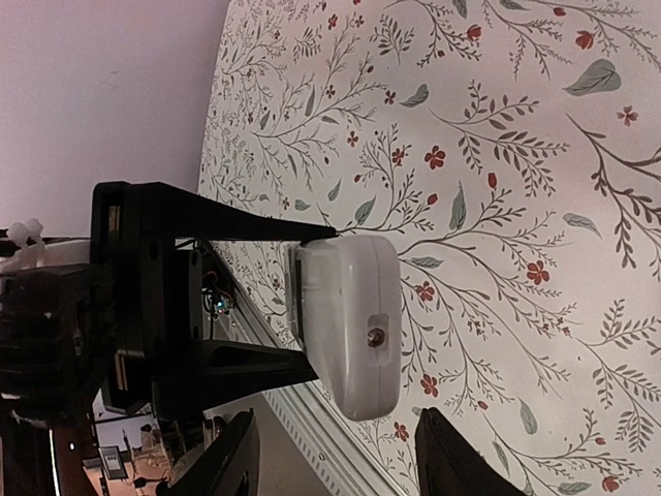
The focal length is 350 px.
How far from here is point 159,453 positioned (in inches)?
101.80

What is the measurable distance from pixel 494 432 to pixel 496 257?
0.121 metres

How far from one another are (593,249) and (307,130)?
0.293 meters

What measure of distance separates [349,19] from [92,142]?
58.0 cm

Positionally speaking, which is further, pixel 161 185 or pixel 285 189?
pixel 285 189

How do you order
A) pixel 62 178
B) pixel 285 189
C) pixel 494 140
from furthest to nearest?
pixel 62 178, pixel 285 189, pixel 494 140

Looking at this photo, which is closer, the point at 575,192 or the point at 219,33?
the point at 575,192

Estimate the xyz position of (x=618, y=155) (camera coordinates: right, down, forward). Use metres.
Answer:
(0.146, -0.046, 0.135)

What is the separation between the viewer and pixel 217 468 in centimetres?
6.3

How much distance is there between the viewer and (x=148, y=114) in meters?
0.616

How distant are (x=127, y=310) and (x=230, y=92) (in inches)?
20.18

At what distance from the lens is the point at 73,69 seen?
49.2 centimetres

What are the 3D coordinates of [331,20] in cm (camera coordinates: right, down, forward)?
(-0.2, -23.3, 31.3)

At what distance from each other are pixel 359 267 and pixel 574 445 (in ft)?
0.629

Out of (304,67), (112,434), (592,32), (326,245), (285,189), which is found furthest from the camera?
(112,434)

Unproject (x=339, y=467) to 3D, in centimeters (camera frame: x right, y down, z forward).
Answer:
(0.8, 25.7, 35.4)

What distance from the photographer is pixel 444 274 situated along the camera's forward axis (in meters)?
0.235

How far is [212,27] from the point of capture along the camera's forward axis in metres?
0.588

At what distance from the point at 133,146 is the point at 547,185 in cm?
72.5

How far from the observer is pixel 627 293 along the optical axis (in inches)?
5.35

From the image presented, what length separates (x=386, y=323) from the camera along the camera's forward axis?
9.1cm

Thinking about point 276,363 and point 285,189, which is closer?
point 276,363

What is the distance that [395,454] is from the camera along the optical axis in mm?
283
